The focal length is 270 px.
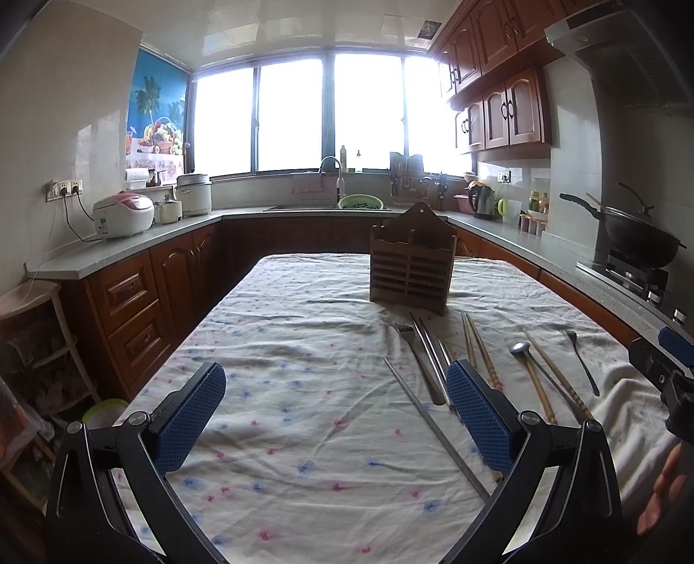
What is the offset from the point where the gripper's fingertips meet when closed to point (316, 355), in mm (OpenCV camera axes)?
(-22, 56, 204)

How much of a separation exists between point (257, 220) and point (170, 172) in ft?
3.749

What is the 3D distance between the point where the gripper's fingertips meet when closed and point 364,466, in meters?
0.130

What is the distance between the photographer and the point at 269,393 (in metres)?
0.268

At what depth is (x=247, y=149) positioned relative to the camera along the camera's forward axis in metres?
2.103

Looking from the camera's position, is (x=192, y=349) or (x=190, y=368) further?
(x=192, y=349)

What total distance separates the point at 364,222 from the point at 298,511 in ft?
4.984

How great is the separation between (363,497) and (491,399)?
0.497 ft

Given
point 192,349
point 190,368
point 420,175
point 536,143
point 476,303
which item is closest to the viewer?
point 190,368

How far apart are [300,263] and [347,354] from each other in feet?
1.356

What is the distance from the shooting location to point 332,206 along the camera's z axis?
1973 millimetres

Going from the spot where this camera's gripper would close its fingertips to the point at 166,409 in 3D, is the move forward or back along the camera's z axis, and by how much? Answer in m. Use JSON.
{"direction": "back", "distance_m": 0.063}

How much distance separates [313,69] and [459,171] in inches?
62.91

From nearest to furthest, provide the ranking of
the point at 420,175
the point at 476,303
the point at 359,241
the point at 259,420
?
1. the point at 259,420
2. the point at 476,303
3. the point at 359,241
4. the point at 420,175

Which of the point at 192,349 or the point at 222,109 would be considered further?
the point at 222,109

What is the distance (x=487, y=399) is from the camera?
0.241 feet

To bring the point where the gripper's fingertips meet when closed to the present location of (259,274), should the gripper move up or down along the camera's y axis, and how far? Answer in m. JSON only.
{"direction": "up", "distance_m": 0.060}

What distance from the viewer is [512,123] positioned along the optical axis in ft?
3.245

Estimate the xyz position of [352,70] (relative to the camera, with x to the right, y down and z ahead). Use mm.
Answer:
(163, -1888, 1808)

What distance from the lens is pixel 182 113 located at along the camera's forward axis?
1.817m

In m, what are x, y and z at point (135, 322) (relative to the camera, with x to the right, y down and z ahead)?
(-0.791, 0.150, 0.848)

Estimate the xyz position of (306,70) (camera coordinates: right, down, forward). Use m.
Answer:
(-0.242, -1.910, 1.824)

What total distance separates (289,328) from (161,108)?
7.594 feet

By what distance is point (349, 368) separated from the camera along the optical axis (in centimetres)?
30.8

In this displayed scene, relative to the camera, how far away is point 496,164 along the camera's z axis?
5.469ft

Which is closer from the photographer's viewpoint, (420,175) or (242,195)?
(420,175)

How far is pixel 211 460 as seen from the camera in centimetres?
17.7
